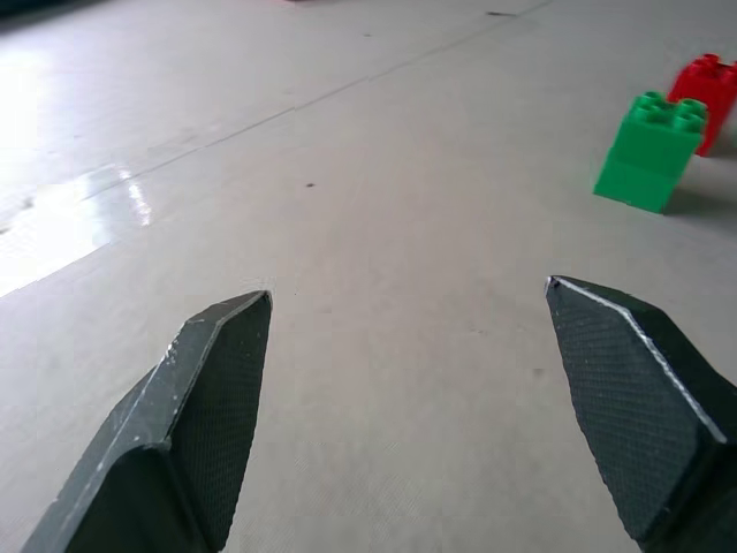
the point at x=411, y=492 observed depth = 0.12 m
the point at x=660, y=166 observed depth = 0.20 m
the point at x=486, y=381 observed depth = 0.14 m
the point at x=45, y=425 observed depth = 0.14 m
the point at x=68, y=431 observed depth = 0.14 m
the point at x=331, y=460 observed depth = 0.13 m
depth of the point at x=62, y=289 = 0.18 m
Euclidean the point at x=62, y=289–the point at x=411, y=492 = 0.15 m
